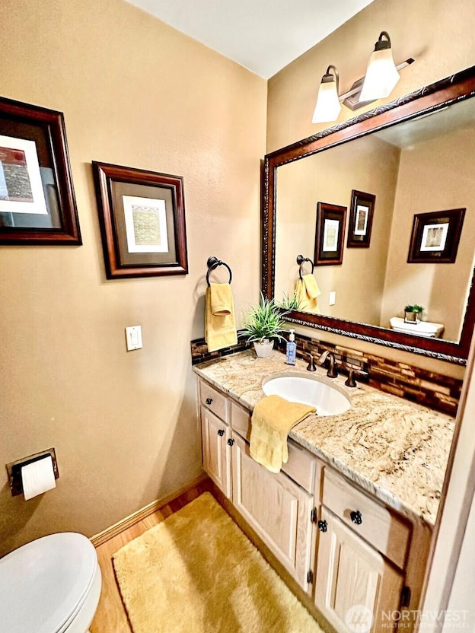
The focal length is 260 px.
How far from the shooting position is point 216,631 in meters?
1.08

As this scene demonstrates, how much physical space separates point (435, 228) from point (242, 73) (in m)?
1.36

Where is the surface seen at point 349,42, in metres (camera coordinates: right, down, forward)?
(0.51, -1.25, 1.18)

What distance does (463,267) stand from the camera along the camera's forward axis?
0.96m

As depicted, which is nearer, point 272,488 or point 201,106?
point 272,488

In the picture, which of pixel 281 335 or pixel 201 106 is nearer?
pixel 201 106

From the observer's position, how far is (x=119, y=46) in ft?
3.65

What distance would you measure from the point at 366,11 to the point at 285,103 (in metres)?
0.49

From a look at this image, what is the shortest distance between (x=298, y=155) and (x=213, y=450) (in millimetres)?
1766

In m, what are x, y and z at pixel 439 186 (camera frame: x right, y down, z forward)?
(0.77, -0.49, 0.98)

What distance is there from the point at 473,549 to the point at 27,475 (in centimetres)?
147

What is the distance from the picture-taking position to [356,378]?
4.36 ft

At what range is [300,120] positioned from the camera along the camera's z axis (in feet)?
4.74

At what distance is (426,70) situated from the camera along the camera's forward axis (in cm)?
97

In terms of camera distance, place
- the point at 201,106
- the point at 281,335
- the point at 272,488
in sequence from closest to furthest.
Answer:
the point at 272,488, the point at 201,106, the point at 281,335

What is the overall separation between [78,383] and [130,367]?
0.24 metres

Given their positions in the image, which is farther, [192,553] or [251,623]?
[192,553]

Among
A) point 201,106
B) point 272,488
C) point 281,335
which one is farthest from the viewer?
point 281,335

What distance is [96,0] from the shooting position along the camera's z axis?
104cm

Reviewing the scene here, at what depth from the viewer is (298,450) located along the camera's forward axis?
3.24 ft

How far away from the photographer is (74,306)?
115 cm

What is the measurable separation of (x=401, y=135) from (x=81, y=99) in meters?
1.32

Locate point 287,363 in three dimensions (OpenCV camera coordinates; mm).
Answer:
(299, 280, 1554)
